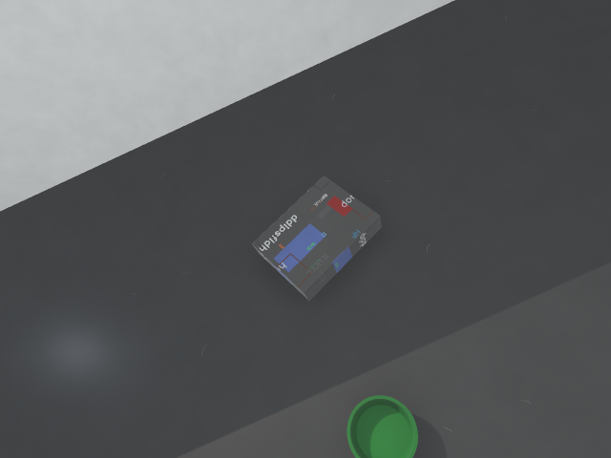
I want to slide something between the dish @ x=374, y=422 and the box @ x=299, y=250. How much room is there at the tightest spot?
roughly 0.134m
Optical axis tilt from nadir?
roughly 32 degrees
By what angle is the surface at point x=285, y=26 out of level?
roughly 90 degrees
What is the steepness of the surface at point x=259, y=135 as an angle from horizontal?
roughly 0 degrees
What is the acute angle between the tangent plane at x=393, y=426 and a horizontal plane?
roughly 0 degrees
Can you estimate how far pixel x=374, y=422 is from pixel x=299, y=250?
roughly 0.211m
